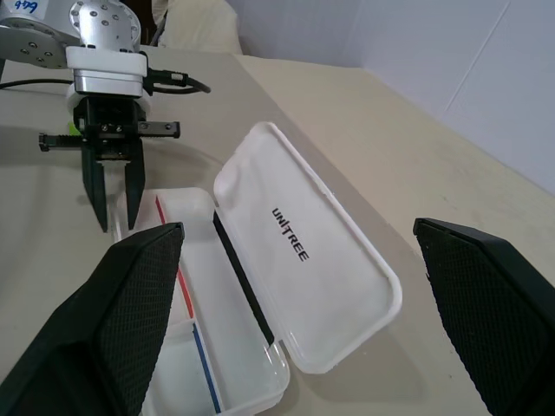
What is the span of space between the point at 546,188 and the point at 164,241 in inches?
28.14

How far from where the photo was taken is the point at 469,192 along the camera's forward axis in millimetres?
498

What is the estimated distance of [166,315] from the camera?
0.284 feet

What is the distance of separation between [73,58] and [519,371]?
287 mm

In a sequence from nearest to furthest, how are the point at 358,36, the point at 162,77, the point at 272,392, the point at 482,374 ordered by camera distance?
1. the point at 482,374
2. the point at 272,392
3. the point at 162,77
4. the point at 358,36

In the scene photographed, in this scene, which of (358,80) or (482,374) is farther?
(358,80)

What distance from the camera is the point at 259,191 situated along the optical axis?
27.1 cm

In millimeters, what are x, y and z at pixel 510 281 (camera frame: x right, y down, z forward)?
(45, 14, 65)

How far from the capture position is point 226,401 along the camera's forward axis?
0.204 m

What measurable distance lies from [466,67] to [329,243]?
0.663 metres

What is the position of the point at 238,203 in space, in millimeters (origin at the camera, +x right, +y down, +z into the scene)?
(-29, -4, 291)

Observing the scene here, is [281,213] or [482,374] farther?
[281,213]

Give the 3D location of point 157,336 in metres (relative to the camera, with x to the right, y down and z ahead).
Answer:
(-0.027, 0.030, 0.080)

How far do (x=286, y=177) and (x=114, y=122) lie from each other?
0.141 m

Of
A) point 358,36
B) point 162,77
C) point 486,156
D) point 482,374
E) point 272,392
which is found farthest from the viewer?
point 358,36

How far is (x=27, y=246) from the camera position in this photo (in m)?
0.257

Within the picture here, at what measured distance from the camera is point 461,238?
0.263 feet

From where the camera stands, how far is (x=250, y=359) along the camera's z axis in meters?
0.225

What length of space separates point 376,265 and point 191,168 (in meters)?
0.252

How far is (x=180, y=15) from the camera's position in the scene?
1048mm

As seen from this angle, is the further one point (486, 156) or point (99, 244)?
point (486, 156)

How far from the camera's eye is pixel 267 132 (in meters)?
0.271

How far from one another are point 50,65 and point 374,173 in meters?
0.386
